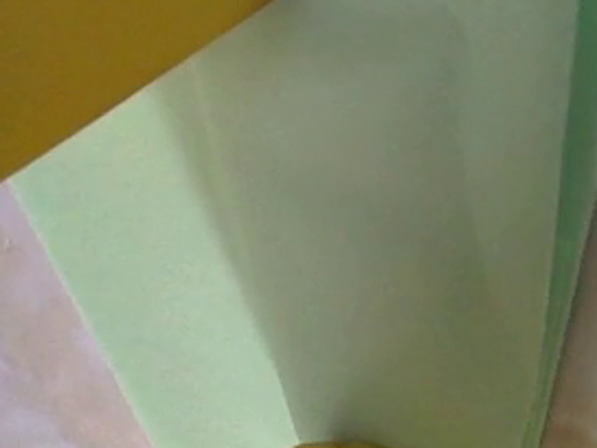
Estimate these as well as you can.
The distance from the camera to pixel (192, 130) is 3.6 in.
Seen from the camera, pixel (525, 168) lies at a depth of 2.6 in.
Between pixel (361, 359) and the paper at (440, 47), the one that lies farther from the camera is pixel (361, 359).
The straight-line distance between pixel (525, 168) and the paper at (440, 47) is 0.5 in.
The depth of pixel (91, 350) is 4.9 in.
Pixel (464, 398) sits 3.2 in from the camera.
